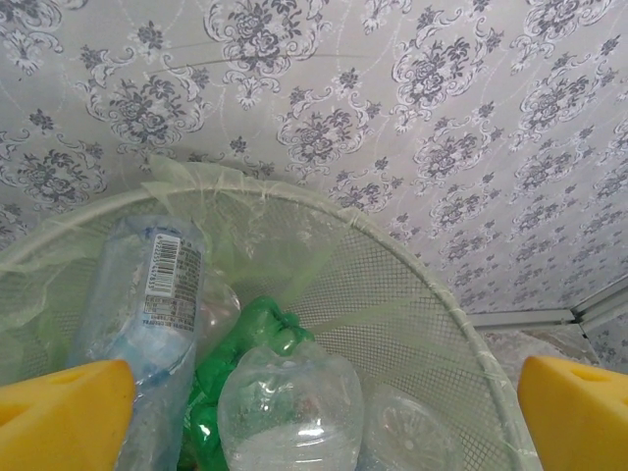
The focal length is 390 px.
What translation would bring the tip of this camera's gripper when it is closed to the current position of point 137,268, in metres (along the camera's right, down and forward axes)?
(-0.083, -0.020, 0.080)

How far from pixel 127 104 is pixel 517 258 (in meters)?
0.490

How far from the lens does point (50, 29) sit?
0.187 meters

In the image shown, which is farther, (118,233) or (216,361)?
(216,361)

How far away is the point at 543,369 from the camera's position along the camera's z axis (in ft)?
0.275

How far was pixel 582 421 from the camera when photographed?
0.236 feet

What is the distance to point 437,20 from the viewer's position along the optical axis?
0.224 metres

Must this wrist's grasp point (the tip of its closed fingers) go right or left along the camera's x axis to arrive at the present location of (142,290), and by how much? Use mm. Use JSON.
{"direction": "left", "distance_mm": 78}

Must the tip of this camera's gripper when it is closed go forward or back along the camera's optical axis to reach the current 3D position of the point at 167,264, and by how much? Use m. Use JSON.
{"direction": "forward", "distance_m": 0.084}

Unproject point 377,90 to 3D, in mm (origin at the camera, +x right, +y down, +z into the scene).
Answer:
(39, -97, 255)

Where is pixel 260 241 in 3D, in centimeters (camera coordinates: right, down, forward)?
(-3.8, 0.4, 25.1)

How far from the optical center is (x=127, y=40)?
0.199 meters

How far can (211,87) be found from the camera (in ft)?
0.754

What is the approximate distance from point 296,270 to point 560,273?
501mm

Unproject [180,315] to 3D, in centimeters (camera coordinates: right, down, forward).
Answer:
(-6.2, 3.5, 17.1)

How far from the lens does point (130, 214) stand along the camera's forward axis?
20.0cm

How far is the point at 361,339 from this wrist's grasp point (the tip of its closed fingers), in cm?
19.9

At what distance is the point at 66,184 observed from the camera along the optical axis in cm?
26.6

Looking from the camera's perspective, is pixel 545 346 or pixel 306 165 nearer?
pixel 306 165

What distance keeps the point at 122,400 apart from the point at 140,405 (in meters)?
0.074

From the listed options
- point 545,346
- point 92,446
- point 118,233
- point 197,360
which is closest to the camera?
point 92,446

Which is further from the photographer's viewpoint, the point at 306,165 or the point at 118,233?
the point at 306,165

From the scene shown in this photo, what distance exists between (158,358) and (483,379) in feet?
0.551

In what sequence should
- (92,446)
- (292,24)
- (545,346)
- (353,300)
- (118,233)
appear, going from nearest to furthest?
(92,446) → (118,233) → (292,24) → (353,300) → (545,346)

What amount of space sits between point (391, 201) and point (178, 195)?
8.09 inches

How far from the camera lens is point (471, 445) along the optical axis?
0.661ft

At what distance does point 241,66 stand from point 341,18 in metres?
0.063
